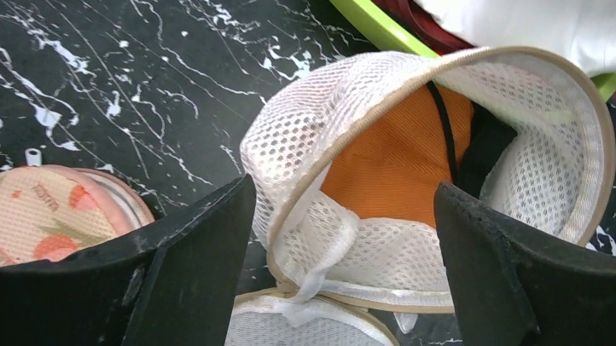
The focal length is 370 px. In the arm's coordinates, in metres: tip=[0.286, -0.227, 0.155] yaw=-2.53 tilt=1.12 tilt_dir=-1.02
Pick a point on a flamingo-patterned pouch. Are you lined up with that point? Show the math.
Flamingo-patterned pouch: pixel (63, 209)
Going straight down, the gripper lands at: (333, 201)
Offset right in the image ≈ -0.171 m
Offset up in the image ≈ -0.001 m
Image right, in the arm's axes = (cos(yaw), sin(yaw)) = (cos(-2.53), sin(-2.53)) = (-0.819, -0.574)
Image up, in the arm's axes = (-sin(yaw), cos(yaw)) = (0.574, -0.819)
Move = offset right × image right + offset up × image up = -0.171 × (-0.819, -0.574) + (-0.001) × (0.574, -0.819) = (0.139, 0.099) m
Target = tip + move = (0.286, -0.227) + (0.139, 0.099) = (0.425, -0.128) m
Length of the move = √(0.139² + 0.099²) = 0.171 m
Lined up (within 0.02 m)? 0.171 ≥ 0.02, so no
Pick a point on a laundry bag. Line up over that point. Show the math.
Laundry bag: pixel (350, 112)
Going straight down, the gripper lands at: (333, 201)
Offset right in the image ≈ 0.003 m
Offset up in the image ≈ 0.032 m
Image right, in the arm's axes = (cos(yaw), sin(yaw)) = (cos(-2.53), sin(-2.53)) = (-0.819, -0.574)
Image up, in the arm's axes = (-sin(yaw), cos(yaw)) = (0.574, -0.819)
Move = offset right × image right + offset up × image up = 0.003 × (-0.819, -0.574) + 0.032 × (0.574, -0.819) = (0.016, -0.028) m
Target = tip + move = (0.286, -0.227) + (0.016, -0.028) = (0.302, -0.255) m
Length of the move = √(0.016² + (-0.028)²) = 0.032 m
Lined up to begin with (within 0.02 m)? 0.032 ≥ 0.02, so no
